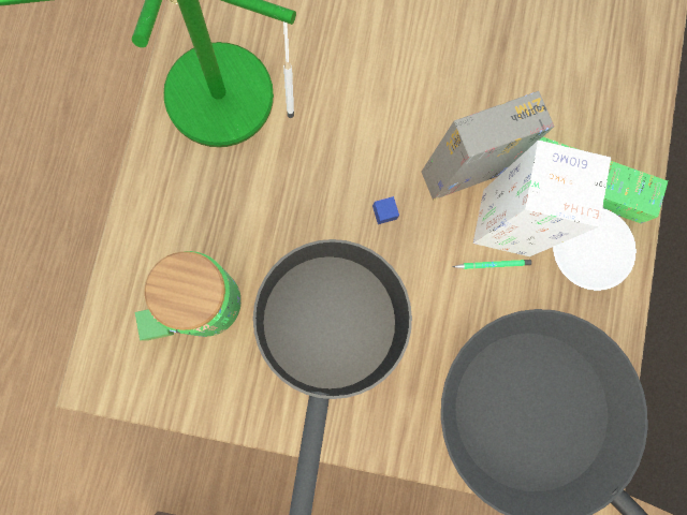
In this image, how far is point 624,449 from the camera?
2.417 ft

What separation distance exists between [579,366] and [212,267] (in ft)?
1.511

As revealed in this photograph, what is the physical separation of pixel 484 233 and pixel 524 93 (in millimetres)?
215

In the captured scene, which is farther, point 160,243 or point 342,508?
point 342,508

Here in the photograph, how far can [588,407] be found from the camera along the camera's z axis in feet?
2.511

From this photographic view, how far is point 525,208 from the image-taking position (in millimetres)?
604

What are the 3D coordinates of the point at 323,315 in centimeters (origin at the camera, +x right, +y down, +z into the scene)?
(-2.4, 7.1, 76.2)

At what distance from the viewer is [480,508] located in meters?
1.653

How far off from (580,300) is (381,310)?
0.250 meters

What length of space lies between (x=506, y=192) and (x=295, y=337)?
0.296 m

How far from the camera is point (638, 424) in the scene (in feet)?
2.402

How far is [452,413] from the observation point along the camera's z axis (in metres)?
0.743

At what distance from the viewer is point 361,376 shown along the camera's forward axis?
754 mm

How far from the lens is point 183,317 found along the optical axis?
611mm

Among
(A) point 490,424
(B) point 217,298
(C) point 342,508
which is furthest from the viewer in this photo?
(C) point 342,508

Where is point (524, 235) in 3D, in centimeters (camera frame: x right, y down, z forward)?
(19.9, -2.4, 69.8)

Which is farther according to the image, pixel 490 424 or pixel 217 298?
pixel 490 424
